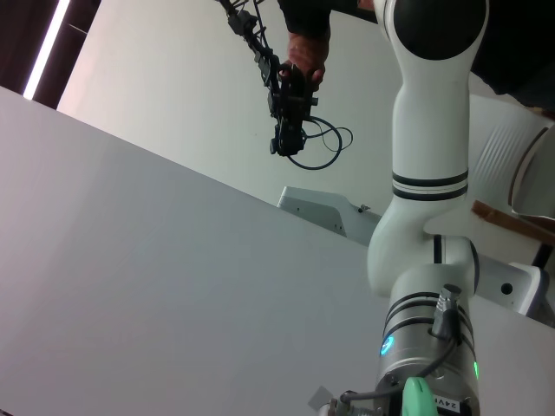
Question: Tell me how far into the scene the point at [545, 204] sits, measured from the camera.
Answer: 213.2 centimeters.

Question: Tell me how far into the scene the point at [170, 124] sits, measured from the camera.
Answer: 291.7 centimeters.

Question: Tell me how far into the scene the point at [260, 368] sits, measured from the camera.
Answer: 69.2 centimeters.

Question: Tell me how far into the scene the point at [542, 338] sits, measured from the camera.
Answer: 66.0 centimeters.

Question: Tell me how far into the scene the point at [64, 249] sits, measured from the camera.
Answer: 72.7 centimeters.

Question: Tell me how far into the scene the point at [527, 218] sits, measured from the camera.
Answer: 230.8 centimeters.

